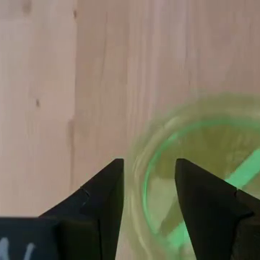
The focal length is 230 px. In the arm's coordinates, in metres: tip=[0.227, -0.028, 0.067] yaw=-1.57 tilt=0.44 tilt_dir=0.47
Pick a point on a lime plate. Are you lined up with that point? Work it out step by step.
Lime plate: at (235, 173)
Going straight down, the gripper lands at: (162, 160)
Offset right in the image ~ 0.053 m
Offset up in the image ~ -0.009 m
Image right, in the arm's axes = (cos(yaw), sin(yaw)) = (cos(-1.57), sin(-1.57)) = (0.001, -1.000)
Image up, in the arm's axes = (-sin(yaw), cos(yaw)) = (1.000, 0.001)
Move = offset right * image right + offset up * image up = 0.053 * (0.001, -1.000) + (-0.009) * (1.000, 0.001) = (-0.009, -0.053) m
New position = tip + move = (0.227, -0.028) + (-0.009, -0.053) = (0.218, -0.081) m
Distance to move = sqrt((-0.009)**2 + (-0.053)**2) = 0.054 m
Lined up (within 0.02 m)? 0.054 >= 0.02, so no
